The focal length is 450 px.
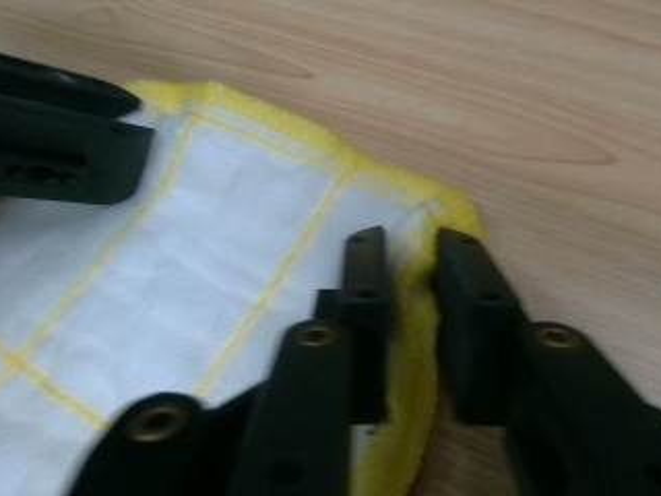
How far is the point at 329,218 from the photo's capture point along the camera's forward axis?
105 mm

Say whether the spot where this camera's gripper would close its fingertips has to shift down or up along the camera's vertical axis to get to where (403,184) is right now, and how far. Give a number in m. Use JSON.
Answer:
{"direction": "up", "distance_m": 0.021}

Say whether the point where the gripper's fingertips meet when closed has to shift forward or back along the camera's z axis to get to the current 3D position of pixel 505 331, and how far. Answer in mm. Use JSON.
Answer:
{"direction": "back", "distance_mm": 42}

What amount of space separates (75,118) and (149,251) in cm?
3.8

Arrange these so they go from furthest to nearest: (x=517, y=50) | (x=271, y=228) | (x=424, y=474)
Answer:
1. (x=517, y=50)
2. (x=271, y=228)
3. (x=424, y=474)

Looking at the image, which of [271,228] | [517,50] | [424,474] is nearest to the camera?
[424,474]

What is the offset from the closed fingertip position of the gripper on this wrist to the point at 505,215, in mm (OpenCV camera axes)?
(29, -15, 6)

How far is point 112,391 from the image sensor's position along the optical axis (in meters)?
0.097

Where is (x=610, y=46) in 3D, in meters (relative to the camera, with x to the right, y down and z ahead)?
(0.091, -0.065, 0.138)

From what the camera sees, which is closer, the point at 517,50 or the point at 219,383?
the point at 219,383

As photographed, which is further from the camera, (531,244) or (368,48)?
(368,48)

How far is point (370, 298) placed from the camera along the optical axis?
2.82 inches

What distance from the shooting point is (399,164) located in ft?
0.430

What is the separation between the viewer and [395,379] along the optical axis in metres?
0.083

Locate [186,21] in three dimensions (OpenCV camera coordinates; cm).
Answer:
(-5.6, -8.9, 18.0)

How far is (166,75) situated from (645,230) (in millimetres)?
162

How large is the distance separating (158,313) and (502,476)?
82mm

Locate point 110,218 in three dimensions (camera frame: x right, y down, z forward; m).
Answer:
(-0.056, -0.008, 0.120)

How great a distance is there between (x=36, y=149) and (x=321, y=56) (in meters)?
0.091

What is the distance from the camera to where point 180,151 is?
0.121 m

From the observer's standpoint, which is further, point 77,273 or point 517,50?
point 517,50

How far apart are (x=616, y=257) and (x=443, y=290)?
5.5 cm

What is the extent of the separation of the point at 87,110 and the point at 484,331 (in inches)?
4.34

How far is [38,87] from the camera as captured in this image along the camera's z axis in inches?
4.36

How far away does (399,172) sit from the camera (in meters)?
0.110

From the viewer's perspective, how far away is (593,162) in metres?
0.120

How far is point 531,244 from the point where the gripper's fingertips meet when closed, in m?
0.035
